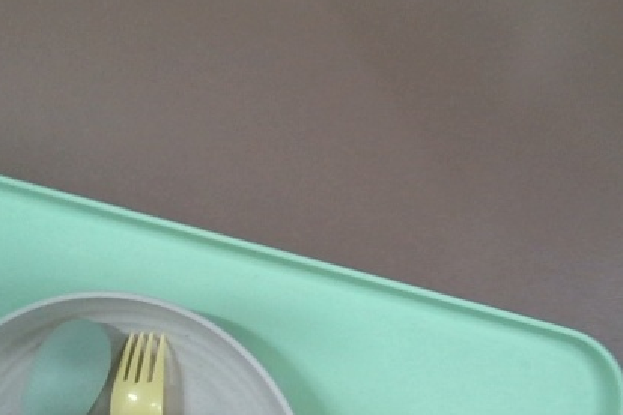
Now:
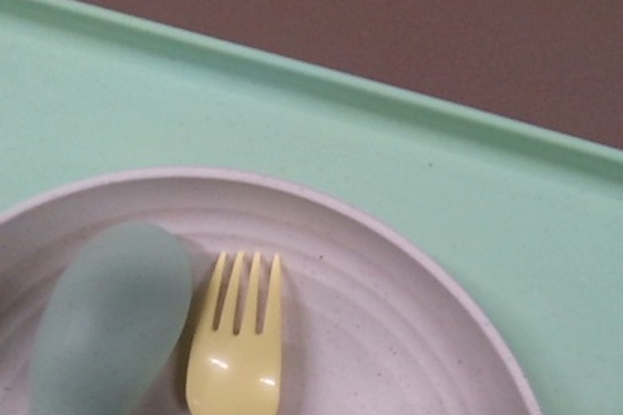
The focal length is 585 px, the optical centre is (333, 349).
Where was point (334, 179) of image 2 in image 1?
[199, 287]
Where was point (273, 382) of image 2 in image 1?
[159, 410]
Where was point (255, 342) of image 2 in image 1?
[147, 386]
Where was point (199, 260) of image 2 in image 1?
[118, 338]
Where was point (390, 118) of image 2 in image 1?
[230, 250]
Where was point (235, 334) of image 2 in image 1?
[136, 382]
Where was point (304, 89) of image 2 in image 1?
[179, 235]
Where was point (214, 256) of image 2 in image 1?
[126, 335]
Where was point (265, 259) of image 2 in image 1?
[156, 336]
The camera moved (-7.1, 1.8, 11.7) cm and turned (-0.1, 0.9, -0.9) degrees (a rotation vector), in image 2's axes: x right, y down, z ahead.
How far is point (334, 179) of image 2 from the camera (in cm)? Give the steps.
Match in image 1: (199, 287)
Lens distortion: small
Corrected for the turn = (199, 287) rotated by (0.1, -0.9, 0.9) degrees = (190, 284)
Shift in x = 190 - 334 = -144 px
Pixels from centre = 190 - 333 = -143 px
Depth = (focal length · move right - pixels from centre · move ahead) / shift = (585 · (-7.1) - (-143) · 11.7) / (-144) = (-4153.5 - (-1673.1)) / (-144) = -2480.4 / (-144) = 17.2 cm
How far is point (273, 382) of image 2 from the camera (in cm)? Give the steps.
Match in image 1: (159, 410)
Lens distortion: small
Corrected for the turn = (159, 410) rotated by (0.1, -0.9, 0.9) degrees = (148, 406)
Shift in x = 148 - 273 = -125 px
Pixels from centre = 148 - 333 = -185 px
Depth = (focal length · move right - pixels from centre · move ahead) / shift = (585 · (-7.1) - (-185) · 11.7) / (-125) = (-4153.5 - (-2164.5)) / (-125) = -1989 / (-125) = 15.9 cm
